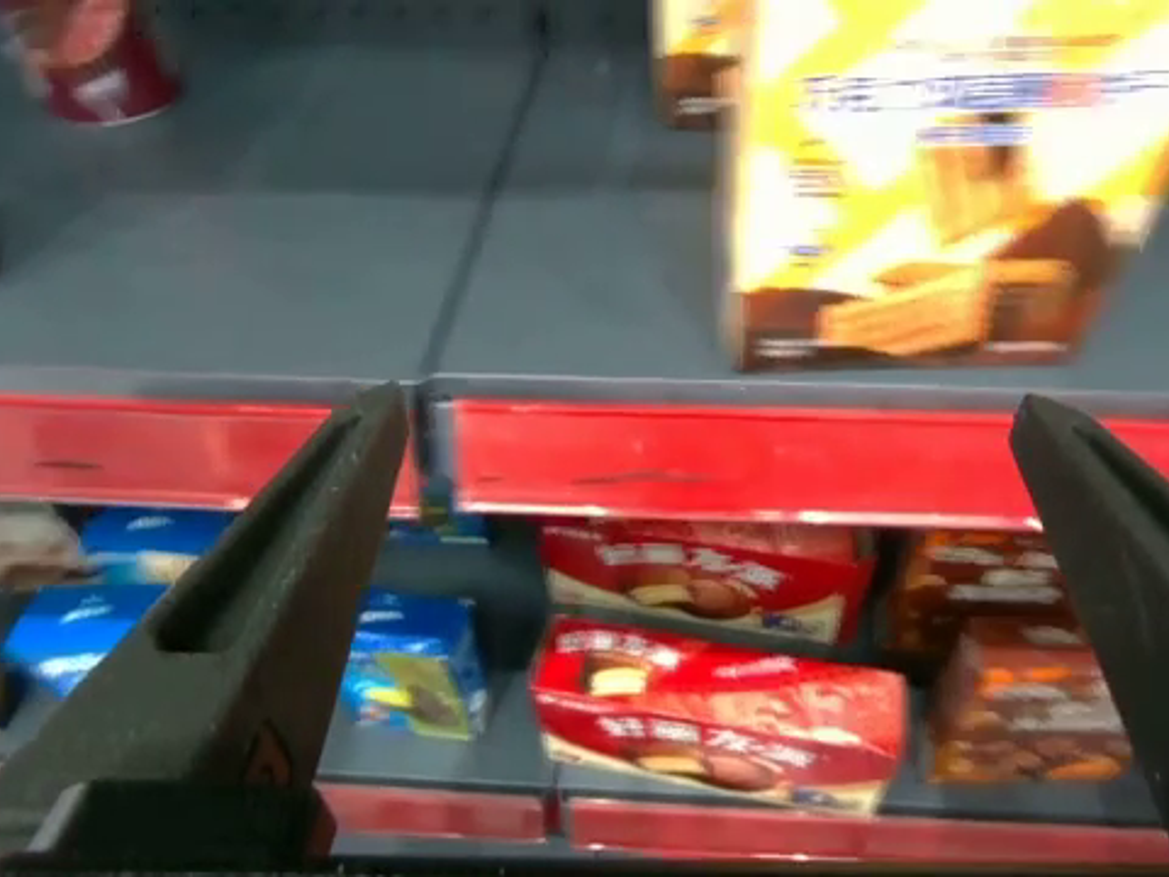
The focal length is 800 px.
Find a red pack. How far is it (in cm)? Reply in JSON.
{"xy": [768, 727], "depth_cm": 51.3}
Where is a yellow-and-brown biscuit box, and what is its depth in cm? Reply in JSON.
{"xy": [968, 130], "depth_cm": 21.4}
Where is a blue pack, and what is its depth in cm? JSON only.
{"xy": [415, 685], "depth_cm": 56.7}
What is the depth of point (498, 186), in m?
0.36
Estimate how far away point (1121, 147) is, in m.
0.22
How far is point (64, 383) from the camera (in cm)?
28.4
